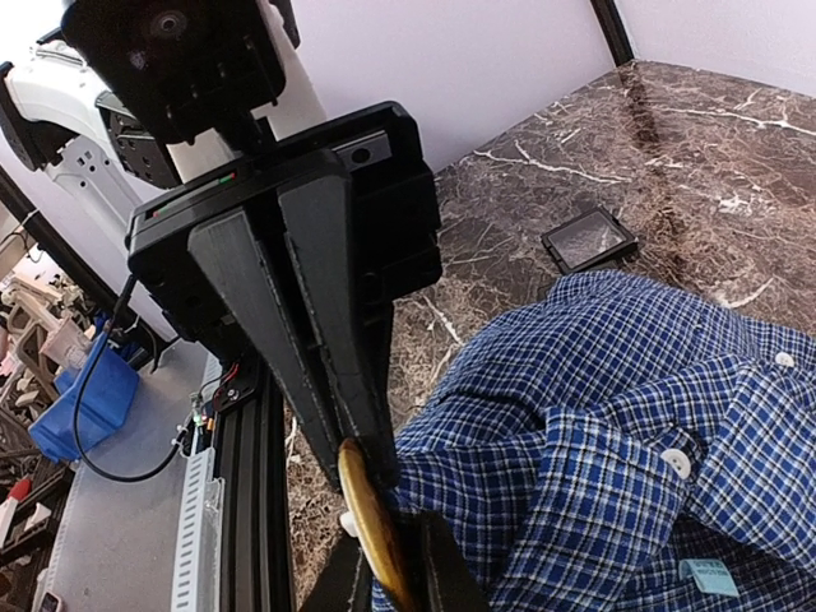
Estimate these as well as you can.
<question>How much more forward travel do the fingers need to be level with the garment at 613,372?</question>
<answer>90 mm</answer>
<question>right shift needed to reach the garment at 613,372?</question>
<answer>Yes</answer>
